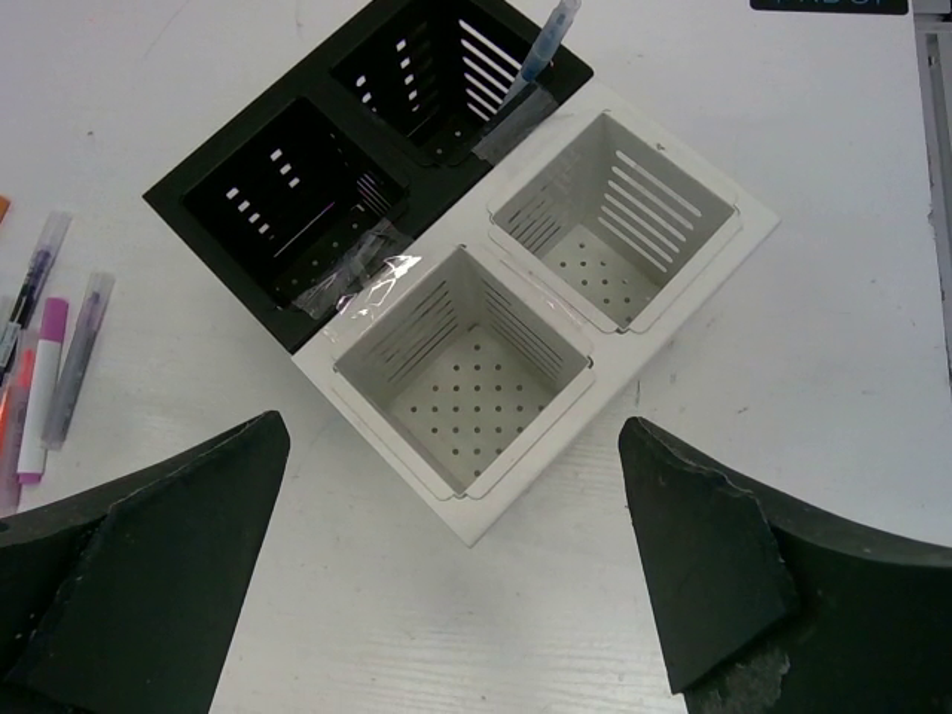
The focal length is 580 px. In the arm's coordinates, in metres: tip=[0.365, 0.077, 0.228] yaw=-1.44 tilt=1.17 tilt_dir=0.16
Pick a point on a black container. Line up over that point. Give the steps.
Black container: pixel (283, 186)
Spot straight below the gripper: (474, 465)
Gap right in the picture ~ -0.105 m
Gap up in the picture ~ 0.150 m
Picture right, in the arm's axes = (cos(yaw), sin(yaw)) = (cos(-1.44), sin(-1.44)) = (0.130, -0.991)
Picture up, in the arm's axes = (-sin(yaw), cos(yaw)) = (0.991, 0.130)
Move = gap right * picture right + gap up * picture up = -0.105 * (0.130, -0.991) + 0.150 * (0.991, 0.130) = (0.135, 0.124) m
Goal = tip + move = (0.365, 0.077) + (0.135, 0.124) = (0.500, 0.201) m
Distance to move = sqrt(0.135**2 + 0.124**2) = 0.183 m
Lined up before the move (within 0.02 m)? 0.183 >= 0.02, so no
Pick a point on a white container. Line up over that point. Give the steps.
White container: pixel (701, 298)
Spot straight below the gripper: (474, 465)
Gap right in the picture ~ 0.093 m
Gap up in the picture ~ 0.068 m
Picture right, in the arm's axes = (cos(yaw), sin(yaw)) = (cos(-1.44), sin(-1.44)) = (0.130, -0.991)
Picture up, in the arm's axes = (-sin(yaw), cos(yaw)) = (0.991, 0.130)
Move = gap right * picture right + gap up * picture up = 0.093 * (0.130, -0.991) + 0.068 * (0.991, 0.130) = (0.079, -0.083) m
Goal = tip + move = (0.365, 0.077) + (0.079, -0.083) = (0.444, -0.006) m
Distance to move = sqrt(0.079**2 + (-0.083)**2) = 0.115 m
Lined up before the move (within 0.02 m)? 0.115 >= 0.02, so no
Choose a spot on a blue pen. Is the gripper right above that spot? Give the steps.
Blue pen: pixel (543, 45)
Spot straight below the gripper: (474, 465)
Gap right in the picture ~ 0.030 m
Gap up in the picture ~ 0.176 m
Picture right, in the arm's axes = (cos(yaw), sin(yaw)) = (cos(-1.44), sin(-1.44)) = (0.130, -0.991)
Picture up, in the arm's axes = (-sin(yaw), cos(yaw)) = (0.991, 0.130)
Move = gap right * picture right + gap up * picture up = 0.030 * (0.130, -0.991) + 0.176 * (0.991, 0.130) = (0.178, -0.007) m
Goal = tip + move = (0.365, 0.077) + (0.178, -0.007) = (0.543, 0.070) m
Distance to move = sqrt(0.178**2 + (-0.007)**2) = 0.178 m
Lined up (within 0.02 m)? 0.178 >= 0.02, so no
